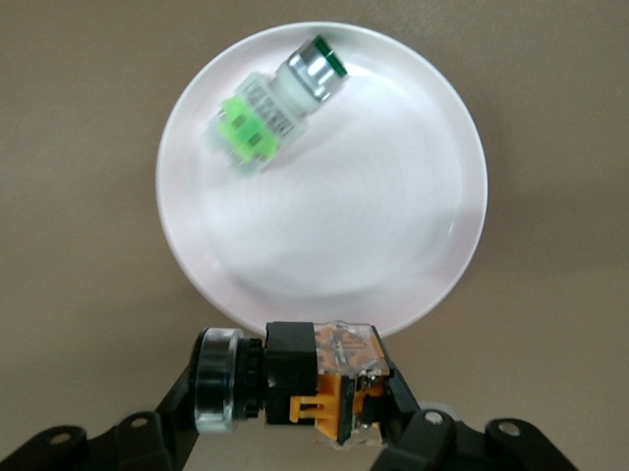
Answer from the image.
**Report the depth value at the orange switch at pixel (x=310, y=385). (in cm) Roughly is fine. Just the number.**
12

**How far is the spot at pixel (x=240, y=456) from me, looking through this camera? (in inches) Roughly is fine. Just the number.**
13

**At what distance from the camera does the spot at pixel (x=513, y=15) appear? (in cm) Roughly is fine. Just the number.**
19

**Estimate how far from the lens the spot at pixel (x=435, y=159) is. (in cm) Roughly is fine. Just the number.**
21

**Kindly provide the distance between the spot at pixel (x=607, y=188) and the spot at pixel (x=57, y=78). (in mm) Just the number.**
325

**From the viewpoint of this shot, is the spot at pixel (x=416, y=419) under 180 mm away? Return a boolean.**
True

